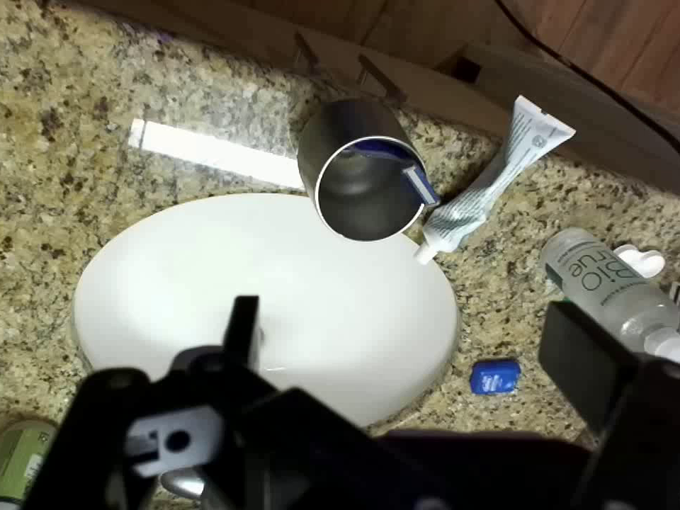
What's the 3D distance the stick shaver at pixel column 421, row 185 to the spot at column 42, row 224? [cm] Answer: Somewhere around 33.5 centimeters.
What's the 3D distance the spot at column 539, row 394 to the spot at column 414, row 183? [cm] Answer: Somewhere around 44.3 centimeters.
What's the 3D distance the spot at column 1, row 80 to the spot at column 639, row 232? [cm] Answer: Somewhere around 60.3 centimeters.
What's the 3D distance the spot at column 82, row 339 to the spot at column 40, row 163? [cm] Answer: Somewhere around 18.9 centimeters.
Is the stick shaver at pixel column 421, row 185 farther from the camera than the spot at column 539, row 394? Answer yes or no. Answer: no
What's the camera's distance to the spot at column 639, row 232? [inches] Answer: Its depth is about 21.9 inches.
